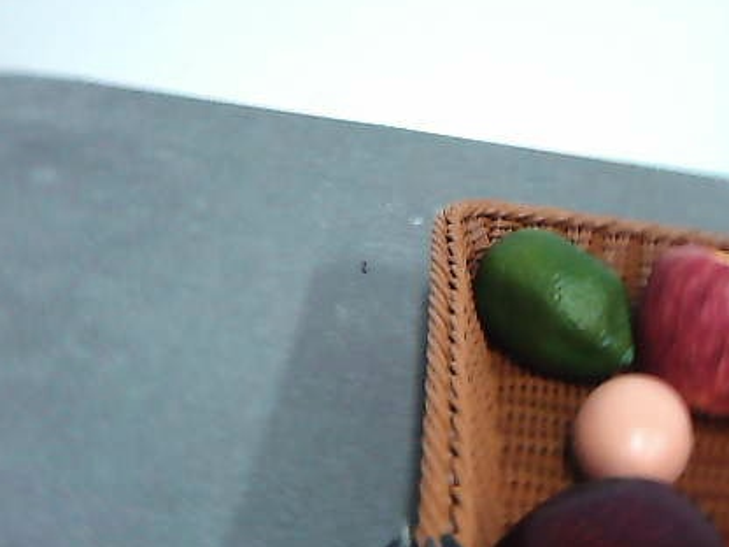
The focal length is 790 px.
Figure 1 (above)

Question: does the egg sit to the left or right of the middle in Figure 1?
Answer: right

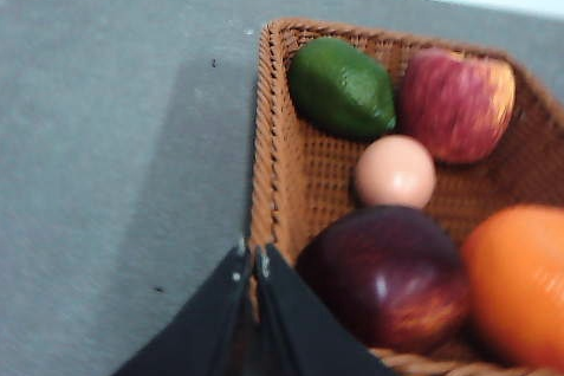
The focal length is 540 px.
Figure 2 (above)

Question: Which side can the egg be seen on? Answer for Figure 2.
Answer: right

